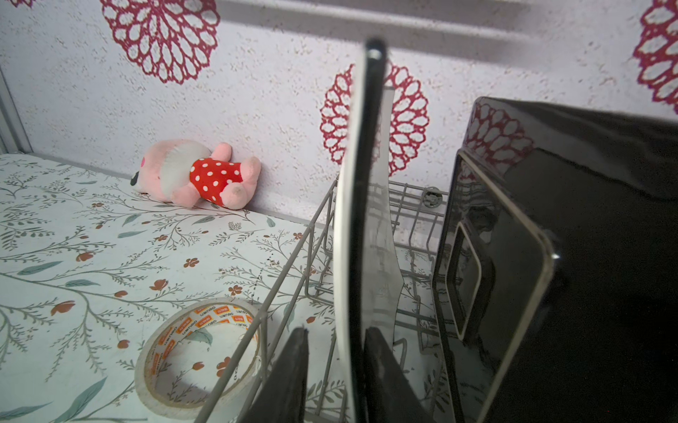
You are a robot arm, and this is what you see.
The depth of pixel (x=577, y=372) is 8.0 cm.
Looking through the camera, pixel (x=160, y=31) is about 38.0 cm away.
The photo places pixel (x=321, y=308) at a depth of 26.6 cm.
For pixel (x=119, y=214) versus pixel (x=123, y=103), closer to the camera is pixel (x=119, y=214).
From the viewpoint of this photo, pixel (x=297, y=109) is 39.1 cm away.
Relative to the camera, pixel (x=461, y=398) sits at a depth of 15.8 cm.
